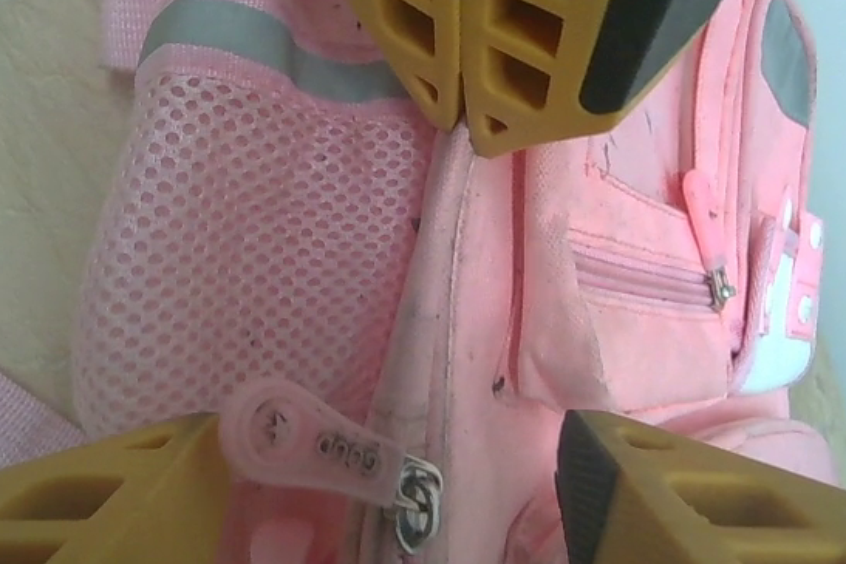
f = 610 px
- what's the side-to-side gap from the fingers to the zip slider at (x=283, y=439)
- left: 0.017m
